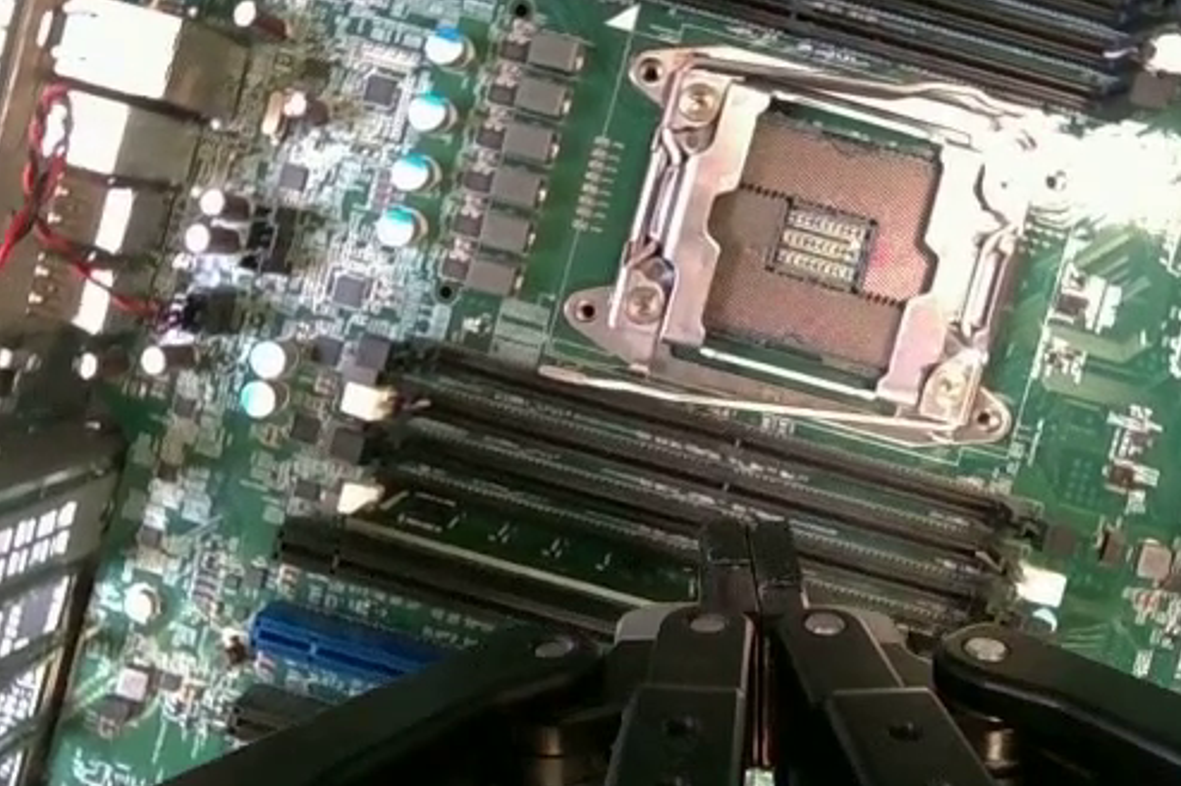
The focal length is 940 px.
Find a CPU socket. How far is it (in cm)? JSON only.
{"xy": [811, 249], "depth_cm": 21.0}
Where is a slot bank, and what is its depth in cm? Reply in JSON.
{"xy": [704, 469], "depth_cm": 20.9}
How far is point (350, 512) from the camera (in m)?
0.194
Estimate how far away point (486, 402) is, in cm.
21.1
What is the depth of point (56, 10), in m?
0.184
